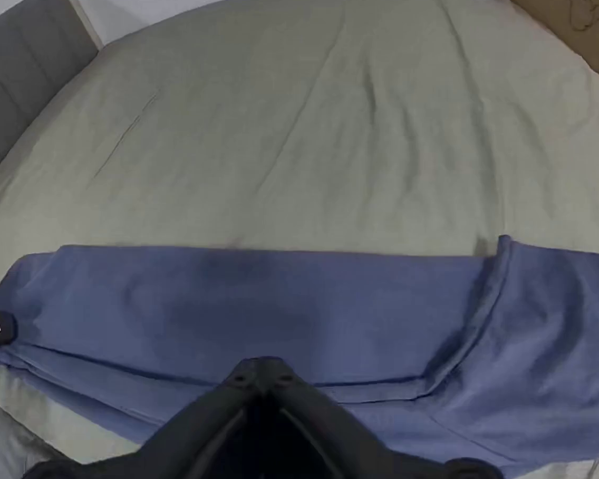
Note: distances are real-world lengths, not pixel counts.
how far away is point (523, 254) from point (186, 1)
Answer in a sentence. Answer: Point (523, 254) lies at a distance from point (186, 1) of about 45.0in.
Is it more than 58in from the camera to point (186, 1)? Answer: No
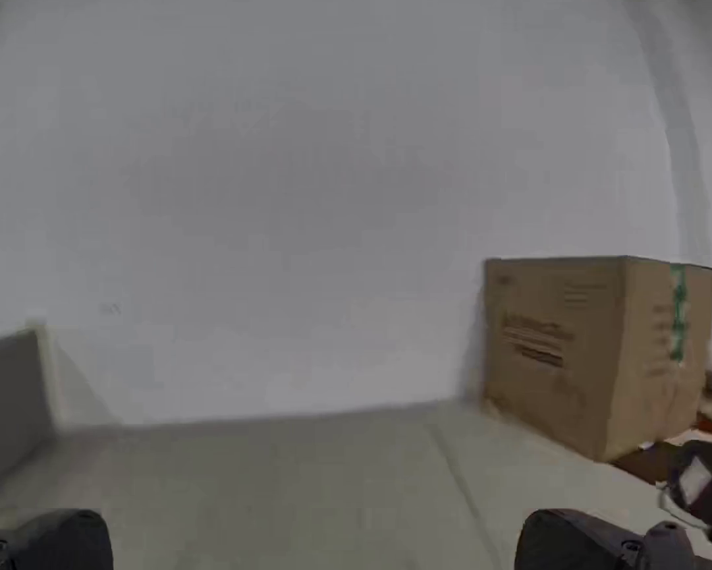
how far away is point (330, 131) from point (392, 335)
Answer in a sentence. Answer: Point (330, 131) lies at a distance from point (392, 335) of about 26.9in.
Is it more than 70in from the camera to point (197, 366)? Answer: No
